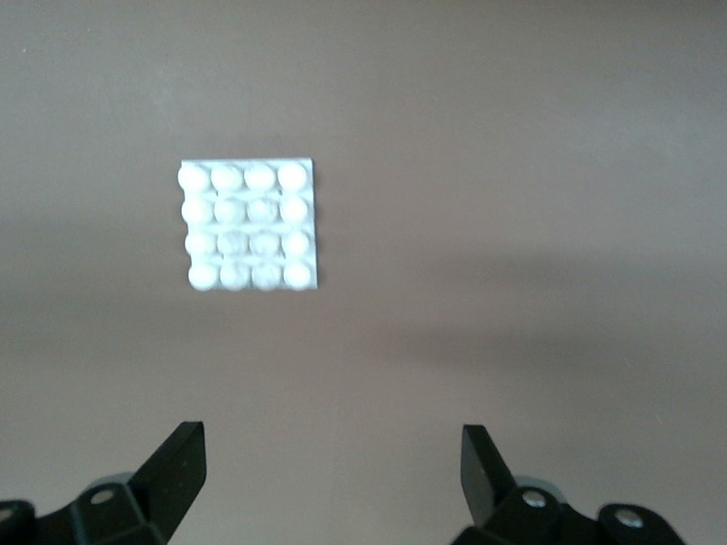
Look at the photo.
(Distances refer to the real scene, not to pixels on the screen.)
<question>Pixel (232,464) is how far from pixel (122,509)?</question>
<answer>17.7 in</answer>
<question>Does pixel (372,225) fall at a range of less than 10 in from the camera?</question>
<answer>No</answer>
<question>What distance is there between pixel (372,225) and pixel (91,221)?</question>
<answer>11.4 in</answer>
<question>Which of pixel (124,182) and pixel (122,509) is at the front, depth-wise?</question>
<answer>Pixel (122,509)</answer>
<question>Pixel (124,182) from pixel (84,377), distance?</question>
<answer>8.9 in</answer>
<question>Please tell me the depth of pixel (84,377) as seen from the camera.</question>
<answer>19.2 in</answer>
